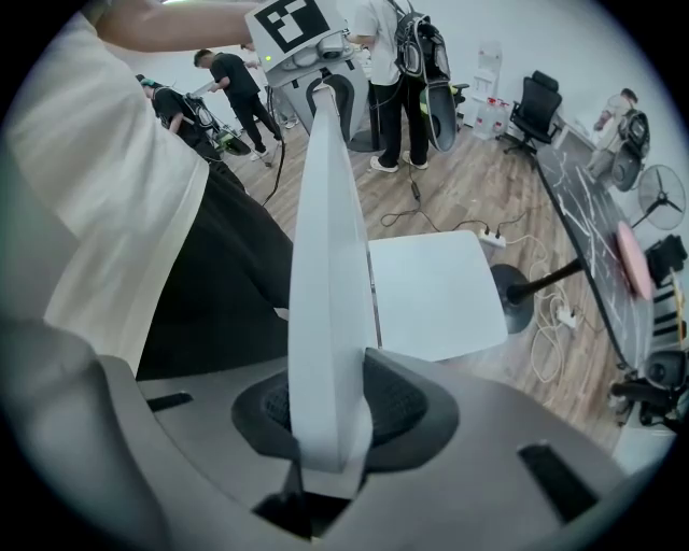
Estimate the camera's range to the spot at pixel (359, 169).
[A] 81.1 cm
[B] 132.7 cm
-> B
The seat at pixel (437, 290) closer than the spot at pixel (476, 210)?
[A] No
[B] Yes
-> B
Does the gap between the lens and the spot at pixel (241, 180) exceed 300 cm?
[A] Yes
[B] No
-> B
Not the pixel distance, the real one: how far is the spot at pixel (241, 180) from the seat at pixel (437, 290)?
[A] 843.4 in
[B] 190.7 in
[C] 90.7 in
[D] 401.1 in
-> C
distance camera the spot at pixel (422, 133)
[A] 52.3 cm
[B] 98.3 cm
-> B
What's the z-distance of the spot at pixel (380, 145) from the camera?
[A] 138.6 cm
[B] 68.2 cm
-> A
